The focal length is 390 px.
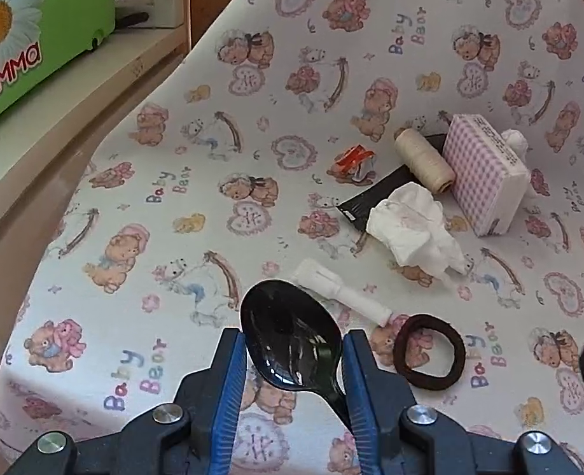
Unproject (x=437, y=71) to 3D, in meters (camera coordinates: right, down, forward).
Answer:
(0.105, -0.119, 0.250)

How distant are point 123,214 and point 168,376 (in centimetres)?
11.0

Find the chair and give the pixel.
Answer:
(421, 6)

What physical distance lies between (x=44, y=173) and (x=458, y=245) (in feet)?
0.99

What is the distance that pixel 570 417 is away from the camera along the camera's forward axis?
0.489 feet

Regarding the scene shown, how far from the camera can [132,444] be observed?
0.214 ft

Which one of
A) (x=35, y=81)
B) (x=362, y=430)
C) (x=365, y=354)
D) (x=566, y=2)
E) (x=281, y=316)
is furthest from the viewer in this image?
(x=35, y=81)

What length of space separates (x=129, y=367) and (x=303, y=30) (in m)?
0.22

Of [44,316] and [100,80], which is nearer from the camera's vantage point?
[44,316]

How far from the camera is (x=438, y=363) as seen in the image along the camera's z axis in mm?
171

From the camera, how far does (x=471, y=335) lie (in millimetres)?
183

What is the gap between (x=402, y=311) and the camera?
192 mm

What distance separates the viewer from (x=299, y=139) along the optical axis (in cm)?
28.1

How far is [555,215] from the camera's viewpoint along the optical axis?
26.2 cm

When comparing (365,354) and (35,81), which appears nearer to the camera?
(365,354)

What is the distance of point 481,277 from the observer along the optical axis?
211mm

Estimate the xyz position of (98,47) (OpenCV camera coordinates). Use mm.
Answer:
(-216, -212, 360)

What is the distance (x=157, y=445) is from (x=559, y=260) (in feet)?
0.88
